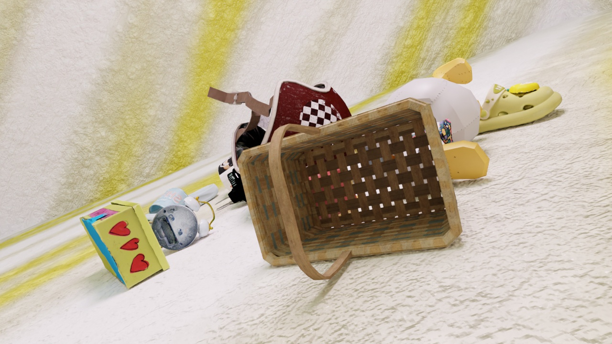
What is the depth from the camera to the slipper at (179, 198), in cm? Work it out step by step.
Edges: (146, 216), (218, 189)
Actual size parallel to the image plane ≈ 20.5 cm
Size in the image = √((218 − 146)² + (216 − 189)²) = 77 px
Focal length ≈ 440 px
Depth = focal length × actual size / size in the image = 440 × 20.5 / 77 = 117.1 cm
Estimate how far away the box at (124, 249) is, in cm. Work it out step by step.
Edges: (107, 205), (144, 279)
Actual size parallel to the image plane ≈ 14.6 cm
Size in the image = √((144 − 107)² + (279 − 205)²) = 83 px
Depth = focal length × actual size / size in the image = 440 × 14.6 / 83 = 77.4 cm
